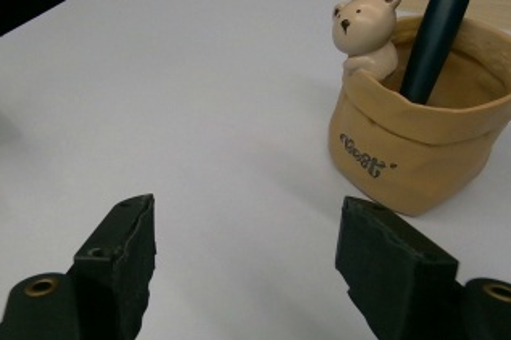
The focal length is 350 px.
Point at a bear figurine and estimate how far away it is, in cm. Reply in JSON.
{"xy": [365, 20], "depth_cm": 15.0}
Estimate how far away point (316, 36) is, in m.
0.322
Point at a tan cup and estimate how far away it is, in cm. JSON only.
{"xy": [408, 149], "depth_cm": 16.1}
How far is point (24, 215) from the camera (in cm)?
26.4
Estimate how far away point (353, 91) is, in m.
0.172
